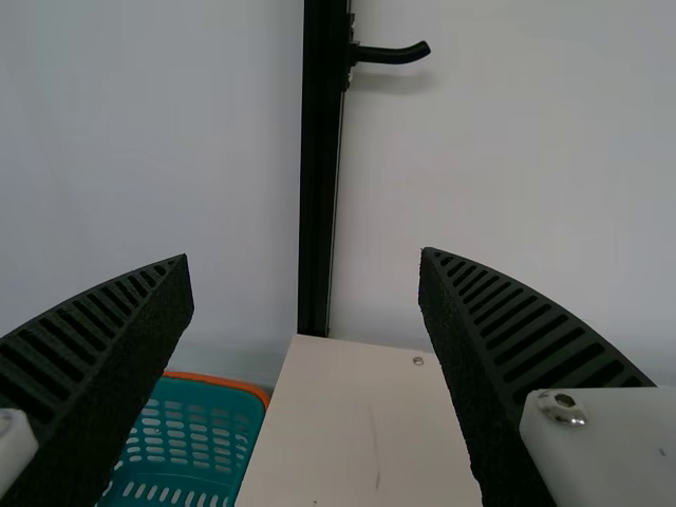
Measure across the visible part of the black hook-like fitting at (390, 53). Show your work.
Actual size ≈ 7.8 cm
Opposite edges: (351, 55), (430, 51)
Size in pixels = √((430 − 351)² + (55 − 51)²) = 79 px
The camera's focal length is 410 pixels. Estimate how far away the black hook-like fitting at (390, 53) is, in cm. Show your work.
Depth = focal length × actual size ÷ size in pixels = 410 × 7.8 ÷ 79 = 40.5 cm
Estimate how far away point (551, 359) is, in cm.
8.1
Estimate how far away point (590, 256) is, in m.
0.527
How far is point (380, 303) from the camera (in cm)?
59.0
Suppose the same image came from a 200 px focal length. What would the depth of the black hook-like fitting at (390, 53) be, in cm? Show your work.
Depth = focal length × actual size ÷ size in pixels = 200 × 7.8 ÷ 79 = 19.7 cm
